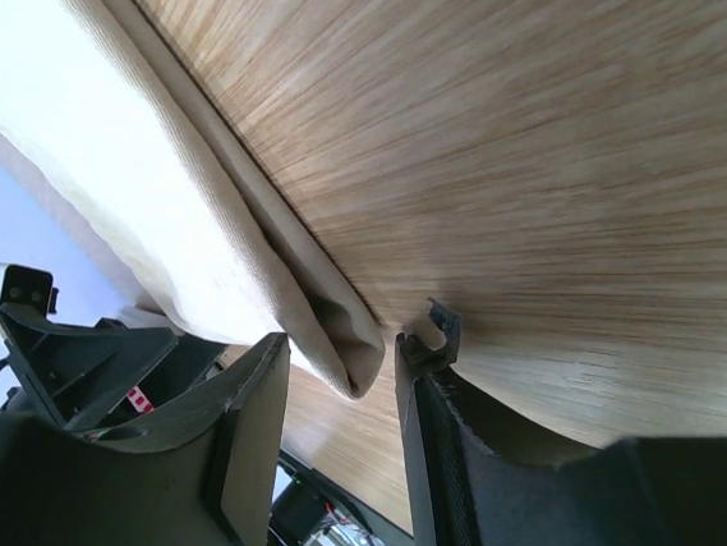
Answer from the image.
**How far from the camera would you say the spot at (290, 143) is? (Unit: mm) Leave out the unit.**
119

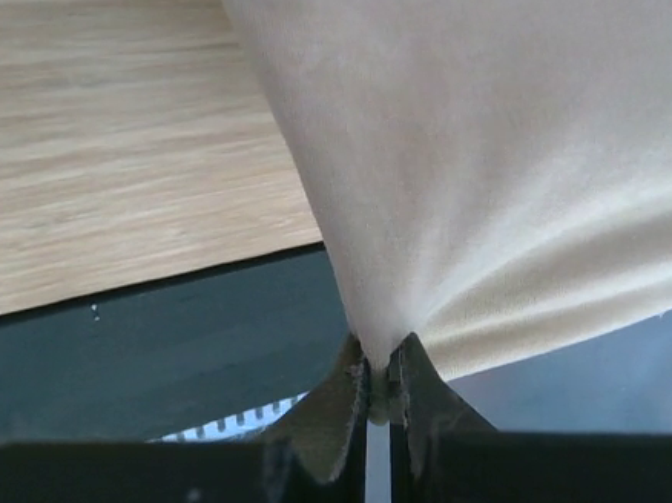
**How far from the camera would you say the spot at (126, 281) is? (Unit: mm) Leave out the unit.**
264

